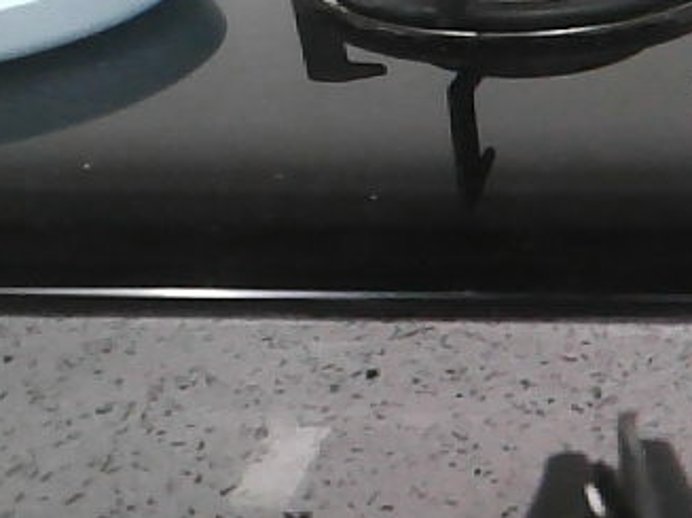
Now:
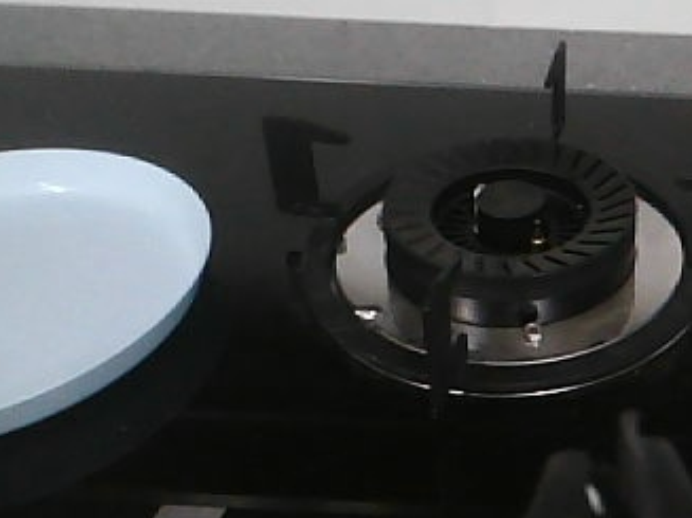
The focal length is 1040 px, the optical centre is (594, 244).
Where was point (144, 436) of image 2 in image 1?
[128, 69]
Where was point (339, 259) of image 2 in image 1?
out of view
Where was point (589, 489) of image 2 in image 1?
on the gripper
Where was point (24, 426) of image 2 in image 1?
out of view
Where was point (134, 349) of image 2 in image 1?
out of view
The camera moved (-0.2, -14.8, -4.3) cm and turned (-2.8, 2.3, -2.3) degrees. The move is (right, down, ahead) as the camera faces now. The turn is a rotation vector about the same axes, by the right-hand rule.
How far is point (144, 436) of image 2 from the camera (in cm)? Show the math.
In image 1: (128, 69)
Lens distortion: small
Corrected for the turn = (128, 69) rotated by (2.8, -2.3, 2.3) degrees = (81, -8)
Disparity in y = -8 − 436 = -444 px
Pixels from centre = -8 − 244 = -252 px
Depth = (focal length × move down − pixels from centre × move ahead) ÷ disparity = (1040 × (-14.8) − (-252) × (-4.3)) ÷ (-444) = (-15392 − 1083.6) ÷ (-444) = -16475.6 ÷ (-444) = 37.1 cm
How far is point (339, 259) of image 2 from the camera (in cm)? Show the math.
In image 1: out of view, so can't triangulate
Depth ≈ 44.8 cm
